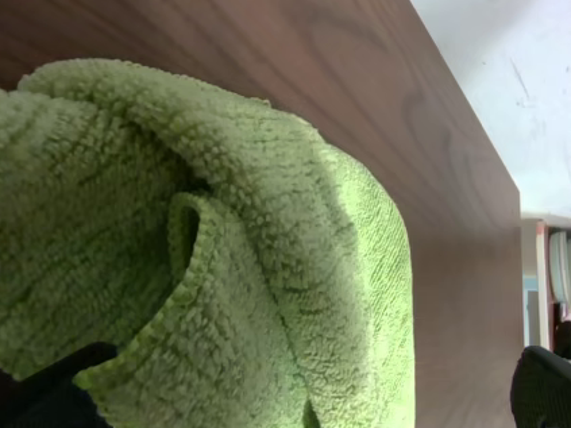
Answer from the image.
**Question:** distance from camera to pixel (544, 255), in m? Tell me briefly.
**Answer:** The distance between the lens and pixel (544, 255) is 0.991 metres.

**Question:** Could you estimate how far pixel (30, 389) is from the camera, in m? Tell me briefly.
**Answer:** Pixel (30, 389) has a depth from the camera of 0.073 metres.

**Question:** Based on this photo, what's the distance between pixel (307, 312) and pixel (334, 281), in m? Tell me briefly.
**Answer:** The 3D distance between pixel (307, 312) and pixel (334, 281) comes to 0.012 metres.

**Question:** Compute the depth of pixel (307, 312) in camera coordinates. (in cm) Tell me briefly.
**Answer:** The depth of pixel (307, 312) is 11.8 centimetres.

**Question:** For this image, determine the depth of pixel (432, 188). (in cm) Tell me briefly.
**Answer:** The z-distance from the camera to pixel (432, 188) is 34.5 centimetres.

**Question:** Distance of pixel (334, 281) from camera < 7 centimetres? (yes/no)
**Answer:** No.

